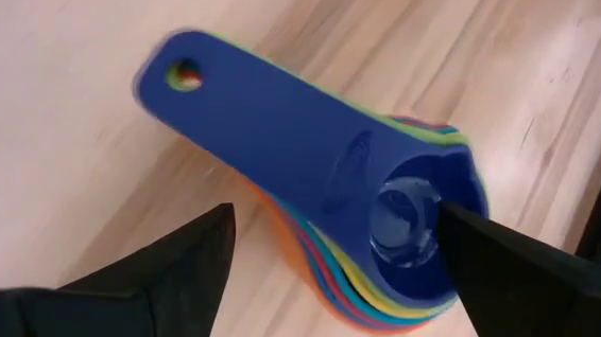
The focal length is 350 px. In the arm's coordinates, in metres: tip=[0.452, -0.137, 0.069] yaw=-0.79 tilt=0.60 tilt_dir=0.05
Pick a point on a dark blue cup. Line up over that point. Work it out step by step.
Dark blue cup: at (321, 165)
Going straight down, the gripper lands at: (340, 215)
Gap right in the picture: about -0.009 m
Gap up in the picture: about 0.016 m
Picture right, in the arm's axes = (cos(yaw), sin(yaw)) = (cos(-0.79), sin(-0.79)) = (0.704, -0.710)
Picture up, in the arm's axes = (-sin(yaw), cos(yaw)) = (0.710, 0.704)
Move = gap right * picture right + gap up * picture up = -0.009 * (0.704, -0.710) + 0.016 * (0.710, 0.704) = (0.005, 0.018) m
New position = tip + move = (0.452, -0.137) + (0.005, 0.018) = (0.457, -0.119) m
Length of the move = sqrt(0.005^2 + 0.018^2) = 0.019 m
Lined up before moving (within 0.02 m)? 0.019 < 0.02, so yes
